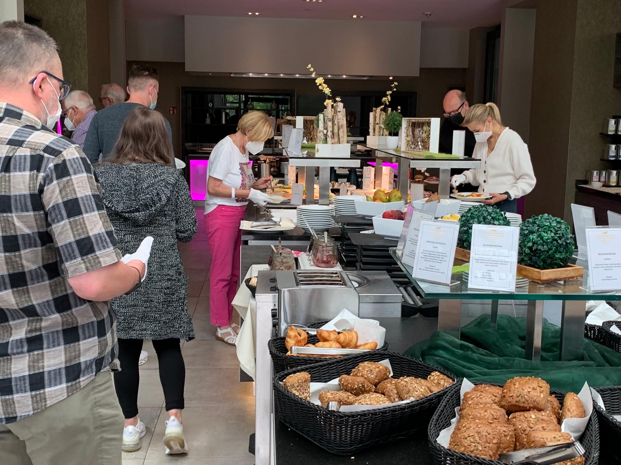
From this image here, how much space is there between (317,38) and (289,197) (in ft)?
22.6

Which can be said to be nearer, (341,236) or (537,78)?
(341,236)

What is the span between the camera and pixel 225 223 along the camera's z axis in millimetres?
4535

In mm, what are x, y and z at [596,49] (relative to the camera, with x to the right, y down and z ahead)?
(3464, -2216, 7785)

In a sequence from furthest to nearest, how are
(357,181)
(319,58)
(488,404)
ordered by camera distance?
1. (319,58)
2. (357,181)
3. (488,404)

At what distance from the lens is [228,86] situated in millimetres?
13047

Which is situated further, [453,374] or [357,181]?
[357,181]

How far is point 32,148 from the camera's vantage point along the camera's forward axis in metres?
1.50

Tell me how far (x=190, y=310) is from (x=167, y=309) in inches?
102

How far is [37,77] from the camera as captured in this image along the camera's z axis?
162 centimetres

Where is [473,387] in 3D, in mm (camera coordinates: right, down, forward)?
(378, 362, 1494)

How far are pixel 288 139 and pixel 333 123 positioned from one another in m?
1.18

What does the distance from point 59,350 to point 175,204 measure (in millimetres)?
1418

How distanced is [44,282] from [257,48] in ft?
33.8

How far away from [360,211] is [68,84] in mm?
2121

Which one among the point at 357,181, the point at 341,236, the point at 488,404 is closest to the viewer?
the point at 488,404

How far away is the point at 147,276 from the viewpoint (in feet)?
9.55

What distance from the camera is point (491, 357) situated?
182cm

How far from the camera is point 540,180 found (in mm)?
9031

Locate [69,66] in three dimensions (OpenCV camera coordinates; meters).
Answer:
(-2.84, -1.96, 7.57)

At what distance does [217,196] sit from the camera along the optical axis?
14.8ft

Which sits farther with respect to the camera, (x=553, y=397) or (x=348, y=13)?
(x=348, y=13)

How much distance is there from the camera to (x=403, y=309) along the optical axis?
2.32 m
